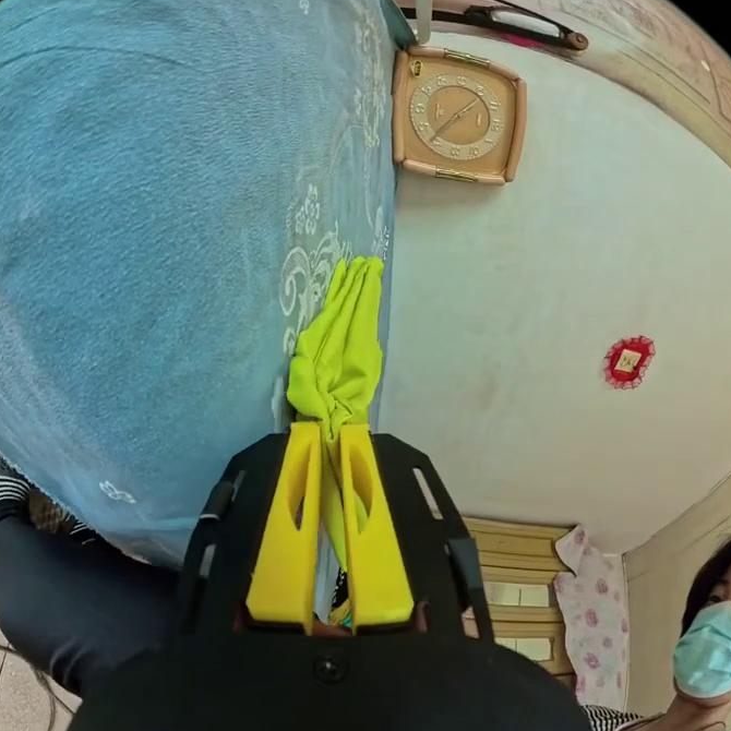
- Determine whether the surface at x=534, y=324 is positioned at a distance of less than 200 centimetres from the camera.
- yes
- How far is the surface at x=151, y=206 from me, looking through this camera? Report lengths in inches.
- 3 inches
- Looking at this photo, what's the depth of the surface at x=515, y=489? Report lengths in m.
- 1.76 metres
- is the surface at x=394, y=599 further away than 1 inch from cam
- yes
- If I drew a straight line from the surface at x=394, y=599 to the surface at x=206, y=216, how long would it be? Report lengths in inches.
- 6 inches
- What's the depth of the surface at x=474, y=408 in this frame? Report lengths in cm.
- 143 centimetres
